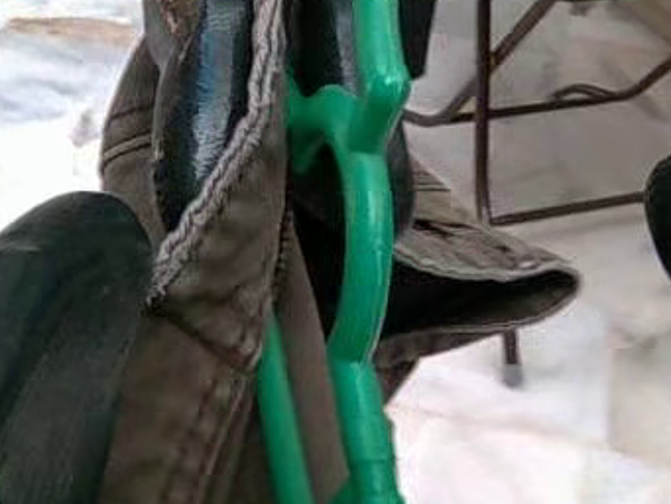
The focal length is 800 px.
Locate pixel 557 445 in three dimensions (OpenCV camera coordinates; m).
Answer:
(0.278, 0.241, 0.990)

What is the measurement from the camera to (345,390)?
9.9 cm

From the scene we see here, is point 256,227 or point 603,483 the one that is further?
point 603,483

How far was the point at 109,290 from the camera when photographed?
81mm

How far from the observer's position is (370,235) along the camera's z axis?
0.098 metres

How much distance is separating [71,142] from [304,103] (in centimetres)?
127.9

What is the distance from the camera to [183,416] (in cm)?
10.2

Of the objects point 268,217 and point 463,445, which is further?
point 463,445

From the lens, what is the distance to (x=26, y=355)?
0.208 ft

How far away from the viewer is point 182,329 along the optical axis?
10.2 centimetres

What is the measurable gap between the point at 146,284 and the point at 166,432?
2.1cm

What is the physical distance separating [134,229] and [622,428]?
103.0 centimetres

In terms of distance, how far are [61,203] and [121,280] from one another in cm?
1.1

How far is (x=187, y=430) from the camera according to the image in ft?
0.333

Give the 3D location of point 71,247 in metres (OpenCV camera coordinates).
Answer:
(-0.025, -0.001, 0.077)

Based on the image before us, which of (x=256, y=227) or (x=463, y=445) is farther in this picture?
(x=463, y=445)

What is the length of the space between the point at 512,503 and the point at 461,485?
6.2 cm

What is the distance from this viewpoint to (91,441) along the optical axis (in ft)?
0.244

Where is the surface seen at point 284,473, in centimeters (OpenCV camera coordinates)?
(-0.7, 3.1, 11.2)

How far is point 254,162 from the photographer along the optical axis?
10.3 centimetres
